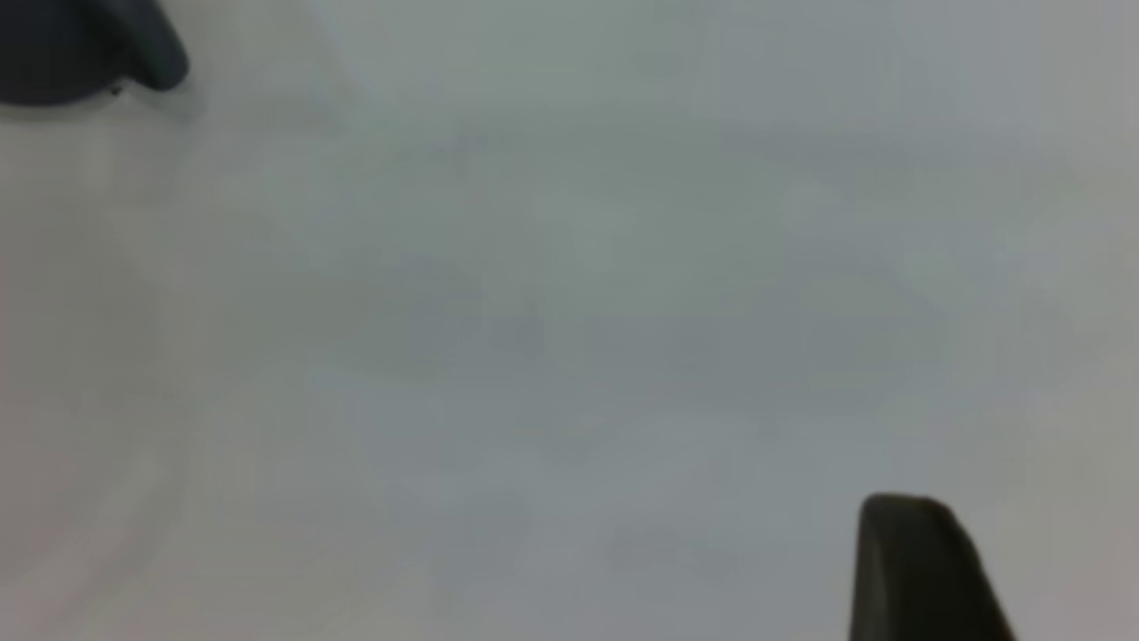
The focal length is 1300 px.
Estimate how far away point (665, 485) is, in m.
0.47
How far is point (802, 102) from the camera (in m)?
0.55
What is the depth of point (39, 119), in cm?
53.8
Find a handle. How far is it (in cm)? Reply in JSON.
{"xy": [125, 7], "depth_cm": 49.9}
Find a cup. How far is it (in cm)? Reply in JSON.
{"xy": [46, 13], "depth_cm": 48.1}
